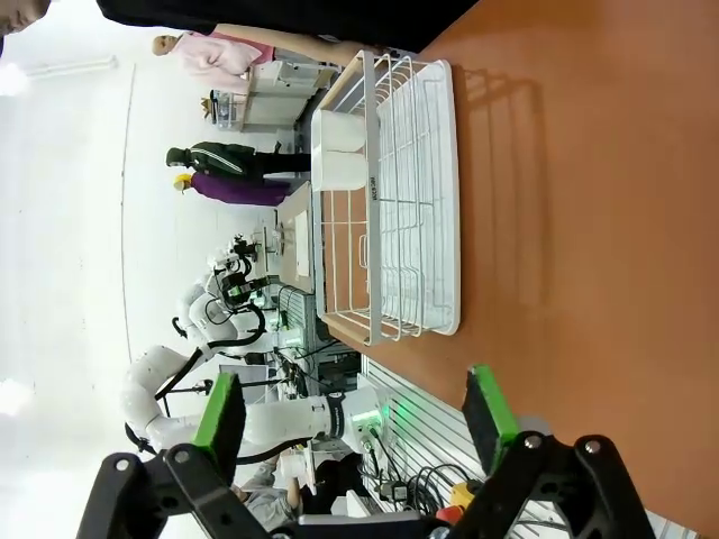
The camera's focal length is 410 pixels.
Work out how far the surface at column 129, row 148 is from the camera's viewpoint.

326.2 cm

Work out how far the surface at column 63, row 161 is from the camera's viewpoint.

302.7 cm

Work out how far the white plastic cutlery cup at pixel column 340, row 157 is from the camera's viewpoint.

72.7 cm

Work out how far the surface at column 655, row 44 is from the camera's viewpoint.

25.1 cm

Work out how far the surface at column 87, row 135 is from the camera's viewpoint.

309.8 cm

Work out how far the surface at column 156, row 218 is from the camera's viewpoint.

338.2 cm

